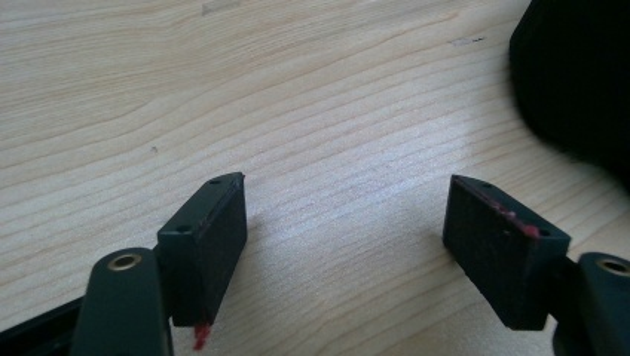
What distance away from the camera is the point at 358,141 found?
0.412 ft

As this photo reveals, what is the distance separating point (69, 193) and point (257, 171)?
6.8cm

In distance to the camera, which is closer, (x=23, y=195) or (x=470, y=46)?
(x=23, y=195)

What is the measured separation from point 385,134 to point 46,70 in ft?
0.503

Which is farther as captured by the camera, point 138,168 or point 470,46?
point 470,46

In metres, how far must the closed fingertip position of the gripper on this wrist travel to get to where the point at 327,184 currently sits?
0.008

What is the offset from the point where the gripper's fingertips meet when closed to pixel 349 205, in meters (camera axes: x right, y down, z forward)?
(0.003, 0.004, 0.000)

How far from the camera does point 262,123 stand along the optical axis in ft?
0.425

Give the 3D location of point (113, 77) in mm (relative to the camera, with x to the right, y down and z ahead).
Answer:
(-90, -45, 141)

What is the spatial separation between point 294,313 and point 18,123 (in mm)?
134

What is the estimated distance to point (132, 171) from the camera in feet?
0.389

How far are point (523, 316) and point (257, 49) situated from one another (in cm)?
14.3

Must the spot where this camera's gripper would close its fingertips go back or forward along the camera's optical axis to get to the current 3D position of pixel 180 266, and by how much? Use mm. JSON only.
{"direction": "back", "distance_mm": 49}

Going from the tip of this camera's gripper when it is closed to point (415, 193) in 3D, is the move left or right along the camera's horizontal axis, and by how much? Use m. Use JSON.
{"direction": "right", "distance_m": 0.026}

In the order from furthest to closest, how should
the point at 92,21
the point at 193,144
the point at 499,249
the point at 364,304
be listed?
the point at 92,21
the point at 193,144
the point at 364,304
the point at 499,249

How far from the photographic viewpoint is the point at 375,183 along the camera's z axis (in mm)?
117

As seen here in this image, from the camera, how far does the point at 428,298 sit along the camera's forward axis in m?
0.098

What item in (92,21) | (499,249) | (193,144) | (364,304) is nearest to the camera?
(499,249)

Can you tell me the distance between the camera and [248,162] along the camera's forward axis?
0.121 metres

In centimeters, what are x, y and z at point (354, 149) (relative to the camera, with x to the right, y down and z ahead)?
(1.5, -1.2, 12.4)

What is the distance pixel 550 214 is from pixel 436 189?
0.131 ft

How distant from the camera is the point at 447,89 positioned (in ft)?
0.457

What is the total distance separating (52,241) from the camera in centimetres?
10.6

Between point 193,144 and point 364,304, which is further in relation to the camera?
point 193,144

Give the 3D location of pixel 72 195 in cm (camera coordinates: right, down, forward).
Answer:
(-8.7, 0.5, 11.4)

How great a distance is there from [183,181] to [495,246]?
100 mm

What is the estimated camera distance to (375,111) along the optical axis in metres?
0.133
